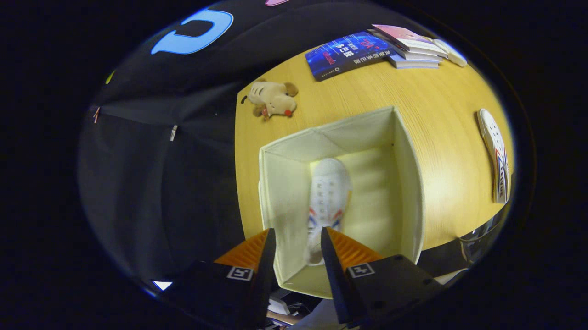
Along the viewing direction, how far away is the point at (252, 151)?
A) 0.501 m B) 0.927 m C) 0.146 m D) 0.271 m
A
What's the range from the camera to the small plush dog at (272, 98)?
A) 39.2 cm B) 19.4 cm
A
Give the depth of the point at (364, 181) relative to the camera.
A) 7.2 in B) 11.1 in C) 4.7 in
B
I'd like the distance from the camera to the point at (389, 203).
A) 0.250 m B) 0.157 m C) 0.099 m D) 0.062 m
A
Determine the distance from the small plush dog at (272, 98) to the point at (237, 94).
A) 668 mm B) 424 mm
B
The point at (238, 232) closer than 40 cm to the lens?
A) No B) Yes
A
